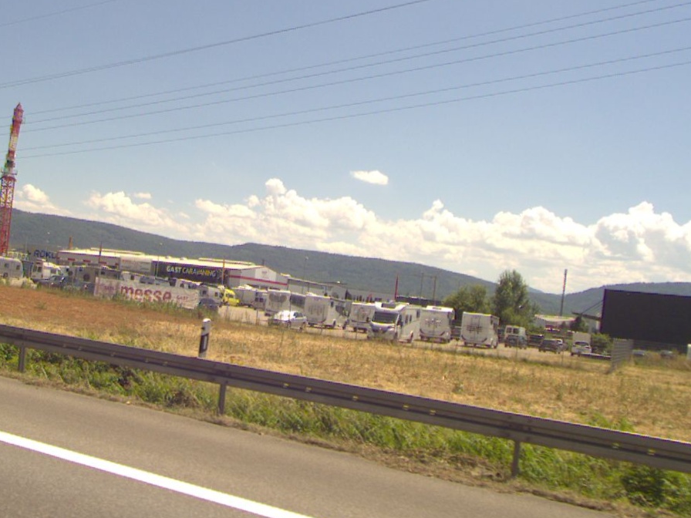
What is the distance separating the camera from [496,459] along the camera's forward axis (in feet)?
31.0

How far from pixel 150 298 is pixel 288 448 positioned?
166 feet

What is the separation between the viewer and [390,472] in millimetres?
8390

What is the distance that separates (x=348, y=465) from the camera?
8.32 meters

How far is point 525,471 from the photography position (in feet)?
34.6

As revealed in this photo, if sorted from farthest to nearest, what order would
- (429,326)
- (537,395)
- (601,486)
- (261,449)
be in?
(429,326), (537,395), (601,486), (261,449)

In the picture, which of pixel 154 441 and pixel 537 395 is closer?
pixel 154 441

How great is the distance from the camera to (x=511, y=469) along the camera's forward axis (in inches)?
366

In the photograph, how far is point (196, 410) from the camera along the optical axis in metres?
10.7

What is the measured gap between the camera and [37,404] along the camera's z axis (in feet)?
30.5

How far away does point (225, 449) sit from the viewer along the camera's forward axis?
818cm

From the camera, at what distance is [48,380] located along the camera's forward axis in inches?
452

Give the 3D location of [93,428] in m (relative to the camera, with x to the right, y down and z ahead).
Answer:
(-2.81, 1.82, 8.10)

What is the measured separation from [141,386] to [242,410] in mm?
2184

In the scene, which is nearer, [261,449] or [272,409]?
[261,449]

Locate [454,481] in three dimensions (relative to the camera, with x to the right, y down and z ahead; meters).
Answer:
(1.15, 2.31, 8.39)

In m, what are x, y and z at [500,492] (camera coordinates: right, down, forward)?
(1.59, 2.35, 8.20)

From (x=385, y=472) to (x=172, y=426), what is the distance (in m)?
2.69

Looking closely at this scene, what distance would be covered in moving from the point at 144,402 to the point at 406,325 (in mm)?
46903

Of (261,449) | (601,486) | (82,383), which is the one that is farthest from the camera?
(82,383)

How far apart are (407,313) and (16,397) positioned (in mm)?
48304

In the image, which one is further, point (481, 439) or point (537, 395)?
point (537, 395)

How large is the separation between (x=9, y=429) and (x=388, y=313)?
160 feet
